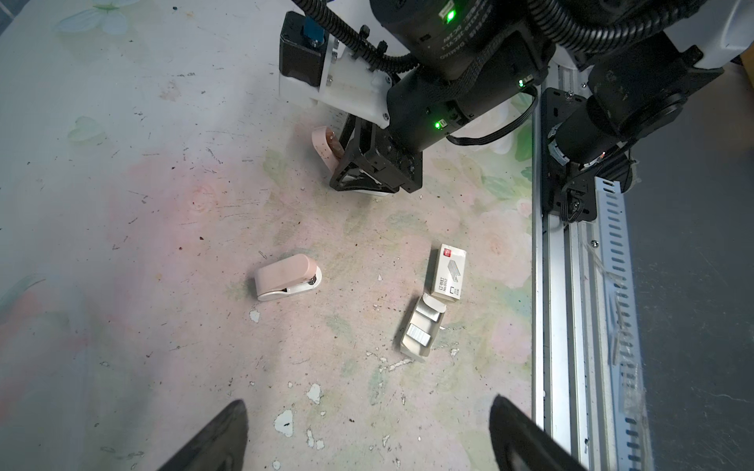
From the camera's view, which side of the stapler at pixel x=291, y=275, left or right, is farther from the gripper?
left
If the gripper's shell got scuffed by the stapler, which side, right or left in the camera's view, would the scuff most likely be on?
left
